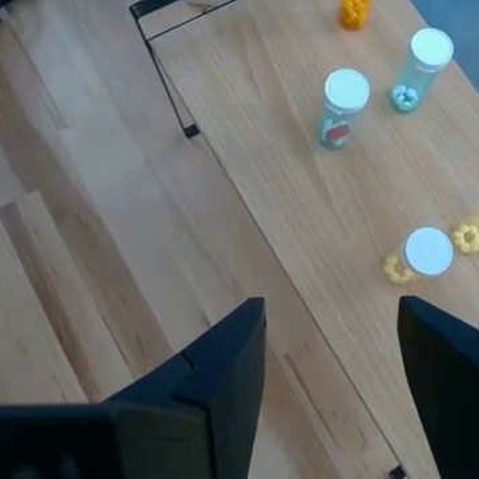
How wide is the cap at (427,248), so I know how far to open the claw? Use cm.
Answer: Around 2.7 cm across.
I need to know which is nearer the camera, the yellow bottle at (357,19) or the cap at (427,248).
Answer: It's the cap.
Distance from the cap at (427,248) to the yellow bottle at (357,19)? Use cm.
Answer: About 19.3 cm, straight-line.
